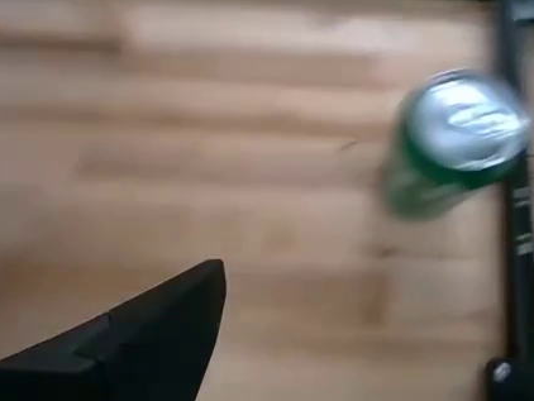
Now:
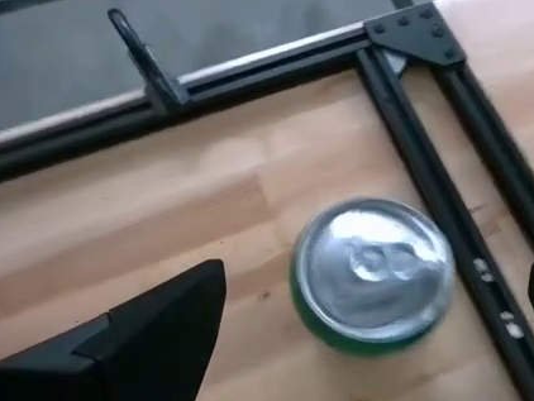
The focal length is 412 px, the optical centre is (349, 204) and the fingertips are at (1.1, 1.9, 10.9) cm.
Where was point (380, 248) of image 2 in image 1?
[474, 111]
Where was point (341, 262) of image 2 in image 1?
[439, 113]
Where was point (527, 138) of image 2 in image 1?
out of view
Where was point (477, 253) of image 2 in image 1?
[522, 185]
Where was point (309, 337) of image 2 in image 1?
[367, 190]
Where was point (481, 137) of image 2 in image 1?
out of view
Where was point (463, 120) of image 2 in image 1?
out of view
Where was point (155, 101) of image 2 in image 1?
out of view
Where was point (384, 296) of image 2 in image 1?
[464, 140]
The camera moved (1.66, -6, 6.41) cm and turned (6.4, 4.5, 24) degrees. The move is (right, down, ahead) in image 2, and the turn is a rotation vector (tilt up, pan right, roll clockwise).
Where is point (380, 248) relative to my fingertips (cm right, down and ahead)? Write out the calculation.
Match in image 1: (474, 111)
Lens distortion: small
With the camera's turn undone = (474, 111) rotated by (-6.4, -4.5, -24) degrees = (401, 124)
Shift in y = 124 - 248 = -124 px
Pixels from centre = 124 - 204 = -80 px
Depth = (focal length * move down - pixels from centre * move ahead) / shift = (412 * (-6) - (-80) * 6.41) / (-124) = (-2472 - (-512.8)) / (-124) = -1959.2 / (-124) = 15.8 cm
Right of the camera = (x - centre x) * depth / focal length = (380 - 349) * 15.8 / 412 = 1.2 cm
Down from the camera = (y - centre y) * depth / focal length = (248 - 204) * 15.8 / 412 = 1.7 cm
From the fingertips = (right, down, depth) - fingertips = (1.2, 1.7, 15.8) - (1.1, 1.9, 10.9) = (0.1, -0.2, 4.9) cm
Would the fingertips close on that exact spot? no
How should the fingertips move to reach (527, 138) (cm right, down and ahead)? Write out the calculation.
Match in image 1: out of view, so can't triangulate
Estimated depth ≈ 30.5 cm
Right of the camera = (x - centre x) * depth / focal length = (527 - 349) * 30.5 / 412 = 13.2 cm
Down from the camera = (y - centre y) * depth / focal length = (138 - 204) * 30.5 / 412 = -4.9 cm
From the fingertips = (right, down, depth) - fingertips = (13.2, -4.9, 30.5) - (1.1, 1.9, 10.9) = (12.1, -6.8, 19.6) cm
Would the fingertips close on that exact spot? no
